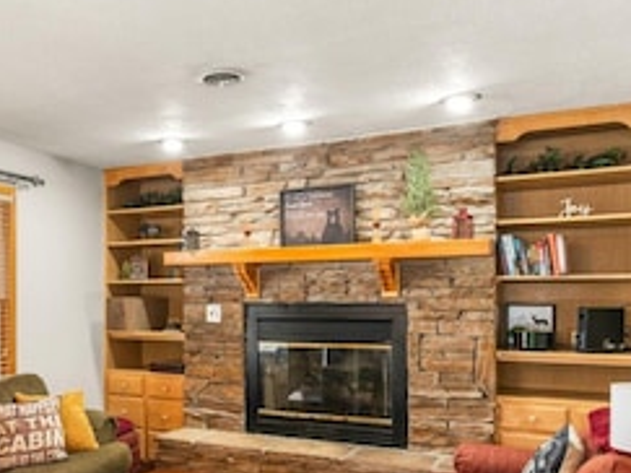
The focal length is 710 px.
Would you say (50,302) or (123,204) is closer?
(50,302)

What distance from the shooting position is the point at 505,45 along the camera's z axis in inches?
139

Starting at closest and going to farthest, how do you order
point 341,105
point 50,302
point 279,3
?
point 279,3 → point 341,105 → point 50,302

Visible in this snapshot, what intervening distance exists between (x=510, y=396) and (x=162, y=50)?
318cm

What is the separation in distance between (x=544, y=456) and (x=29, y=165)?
3.76 metres

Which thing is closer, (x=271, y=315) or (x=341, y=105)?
(x=341, y=105)

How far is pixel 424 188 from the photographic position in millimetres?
4928

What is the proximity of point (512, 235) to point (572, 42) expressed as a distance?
1817 mm

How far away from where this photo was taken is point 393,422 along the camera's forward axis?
16.0 ft

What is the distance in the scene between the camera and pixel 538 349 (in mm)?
4914

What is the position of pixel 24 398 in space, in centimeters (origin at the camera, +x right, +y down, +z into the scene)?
(-172, 97, 392)

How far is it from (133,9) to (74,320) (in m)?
3.30

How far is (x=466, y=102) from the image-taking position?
4.42 m

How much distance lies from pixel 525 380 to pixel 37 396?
320 centimetres

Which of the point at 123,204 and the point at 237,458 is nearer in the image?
the point at 237,458

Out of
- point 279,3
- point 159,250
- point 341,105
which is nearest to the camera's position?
point 279,3

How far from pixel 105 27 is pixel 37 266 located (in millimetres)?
2643

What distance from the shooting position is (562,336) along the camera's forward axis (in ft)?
16.6

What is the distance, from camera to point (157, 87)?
12.2 feet

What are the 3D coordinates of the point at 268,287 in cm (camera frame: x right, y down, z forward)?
(-38, 38, 530)

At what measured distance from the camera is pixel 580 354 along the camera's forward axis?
4.74 metres

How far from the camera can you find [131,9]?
8.94ft

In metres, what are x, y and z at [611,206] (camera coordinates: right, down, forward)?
(1.75, -0.15, 5.09)
